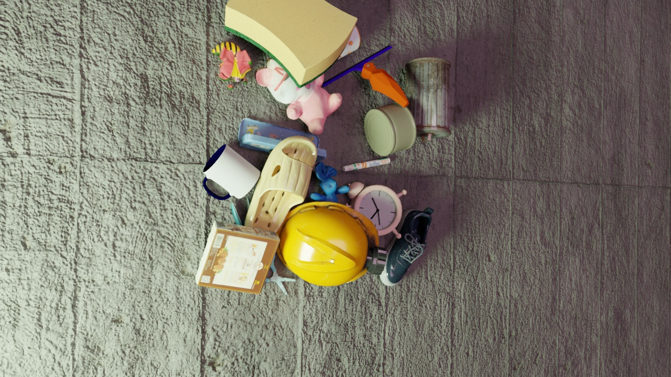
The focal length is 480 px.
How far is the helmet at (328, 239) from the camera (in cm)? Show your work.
Opposite edges: (279, 244), (379, 244)
True size ≈ 23.0 cm
Size in pixels = 379 - 279 = 100 px
Distance from the camera = focal length × true size / size in pixels = 480 × 23.0 / 100 = 110.4 cm
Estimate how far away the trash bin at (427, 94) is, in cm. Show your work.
Opposite edges: (427, 57), (428, 140)
True size ≈ 22.6 cm
Size in pixels = √((428 - 427)² + (140 - 57)²) = 83 px
Distance from the camera = focal length × true size / size in pixels = 480 × 22.6 / 83 = 130.7 cm
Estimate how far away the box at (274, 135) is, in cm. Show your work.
Opposite edges: (238, 131), (326, 152)
True size ≈ 21.4 cm
Size in pixels = √((326 - 238)² + (152 - 131)²) = 90 px
Distance from the camera = focal length × true size / size in pixels = 480 × 21.4 / 90 = 114.1 cm
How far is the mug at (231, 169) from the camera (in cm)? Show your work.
Opposite edges: (207, 161), (248, 193)
True size ≈ 11.4 cm
Size in pixels = √((248 - 207)² + (193 - 161)²) = 52 px
Distance from the camera = focal length × true size / size in pixels = 480 × 11.4 / 52 = 105.2 cm
